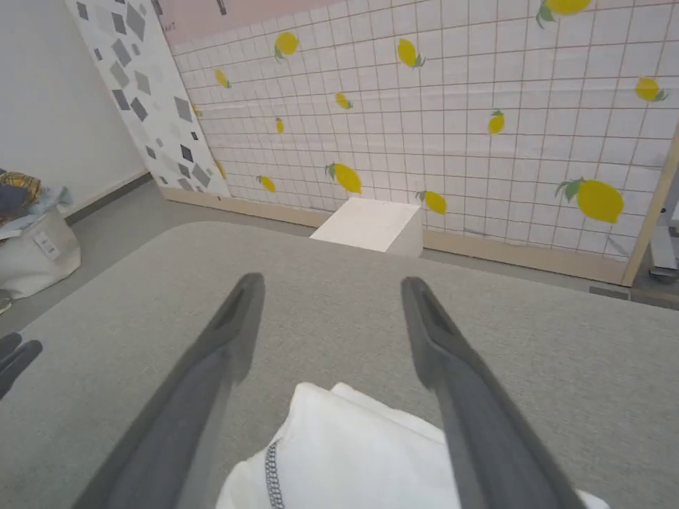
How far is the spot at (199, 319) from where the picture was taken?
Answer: The spot at (199, 319) sits about 38.4 cm away.
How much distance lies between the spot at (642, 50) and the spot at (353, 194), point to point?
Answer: Just about 66.5 cm.
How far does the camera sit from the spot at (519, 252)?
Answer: Depth: 86.2 cm.
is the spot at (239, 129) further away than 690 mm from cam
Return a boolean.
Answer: true
